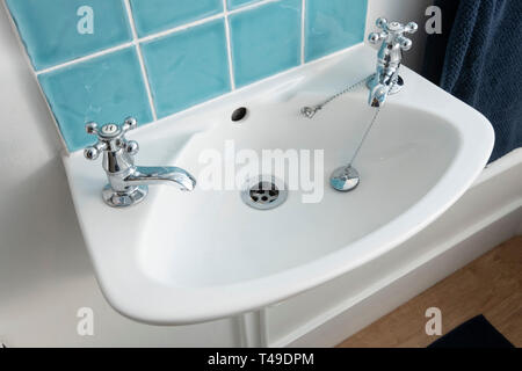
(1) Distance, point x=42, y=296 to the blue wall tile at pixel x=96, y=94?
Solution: About 32.2 centimetres, straight-line.
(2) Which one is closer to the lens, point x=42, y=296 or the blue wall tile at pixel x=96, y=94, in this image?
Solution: The blue wall tile at pixel x=96, y=94 is closest.
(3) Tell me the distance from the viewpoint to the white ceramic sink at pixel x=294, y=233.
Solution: 90.5 centimetres.
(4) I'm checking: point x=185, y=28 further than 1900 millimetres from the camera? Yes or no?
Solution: no
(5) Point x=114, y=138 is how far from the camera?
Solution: Somewhere near 79.5 centimetres.
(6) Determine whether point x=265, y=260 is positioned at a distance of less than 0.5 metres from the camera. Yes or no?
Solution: no
